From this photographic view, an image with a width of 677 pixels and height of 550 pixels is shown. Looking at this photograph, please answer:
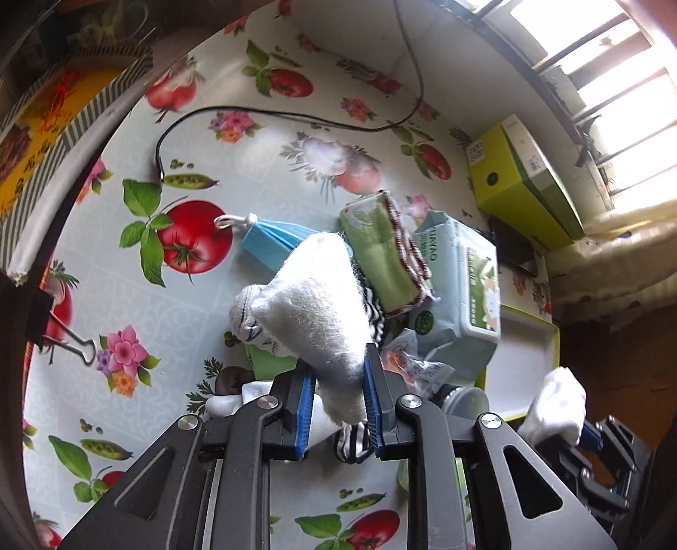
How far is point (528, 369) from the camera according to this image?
0.35 meters

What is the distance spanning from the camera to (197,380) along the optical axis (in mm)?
173

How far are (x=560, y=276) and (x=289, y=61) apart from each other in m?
0.72

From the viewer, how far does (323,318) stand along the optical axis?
95mm

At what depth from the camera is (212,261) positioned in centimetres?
20.1

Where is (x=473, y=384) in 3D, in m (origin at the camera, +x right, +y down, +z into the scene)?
(0.153, 0.122, 0.253)

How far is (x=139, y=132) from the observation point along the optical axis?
179mm

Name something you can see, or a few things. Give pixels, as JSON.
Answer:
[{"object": "fluffy white sock", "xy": [314, 305]}]

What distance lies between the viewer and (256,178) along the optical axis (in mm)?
236

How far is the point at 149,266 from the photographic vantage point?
17.7 centimetres

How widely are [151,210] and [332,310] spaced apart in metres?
0.20

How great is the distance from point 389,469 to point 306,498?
0.09 metres

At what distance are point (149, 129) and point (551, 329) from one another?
0.69m

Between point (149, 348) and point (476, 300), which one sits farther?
point (476, 300)

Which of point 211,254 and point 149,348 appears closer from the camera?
point 149,348

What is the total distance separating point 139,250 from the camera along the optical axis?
6.90 inches

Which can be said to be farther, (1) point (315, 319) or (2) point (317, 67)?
(2) point (317, 67)

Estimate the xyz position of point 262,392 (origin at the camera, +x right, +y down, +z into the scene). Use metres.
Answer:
(-0.052, 0.079, 0.162)
